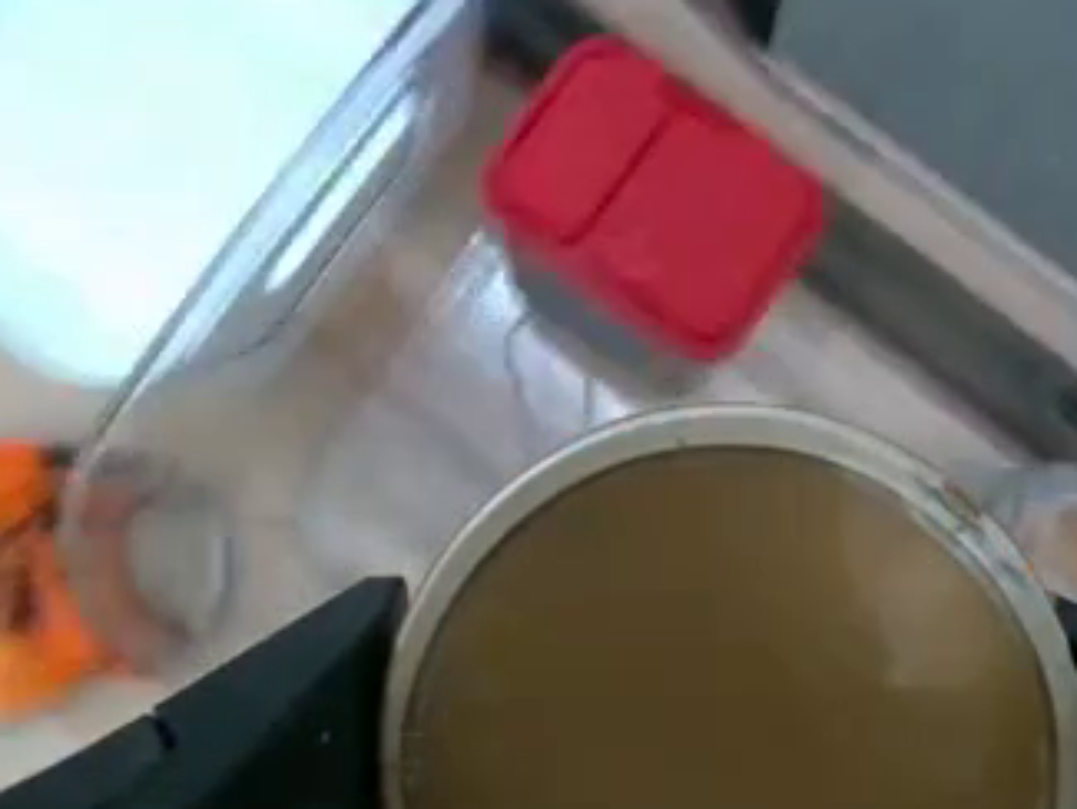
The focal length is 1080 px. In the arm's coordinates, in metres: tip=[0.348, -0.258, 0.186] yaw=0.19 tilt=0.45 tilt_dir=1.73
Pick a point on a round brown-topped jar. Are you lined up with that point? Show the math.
Round brown-topped jar: pixel (727, 717)
Going straight down, the gripper lands at: (716, 635)
Gap right in the picture ≈ -0.001 m
Gap up in the picture ≈ -0.005 m
Picture right, in the arm's axes = (cos(yaw), sin(yaw)) = (cos(0.19), sin(0.19)) = (0.982, 0.189)
Picture up, in the arm's axes = (-sin(yaw), cos(yaw)) = (-0.189, 0.982)
Move = gap right × picture right + gap up × picture up = -0.001 × (0.982, 0.189) + (-0.005) × (-0.189, 0.982) = (0.000, -0.005) m
Target = tip + move = (0.348, -0.258) + (0.000, -0.005) = (0.348, -0.263) m
Length of the move = √(0.000² + (-0.005)²) = 0.005 m
Lined up (within 0.02 m)? 0.005 < 0.02, so yes
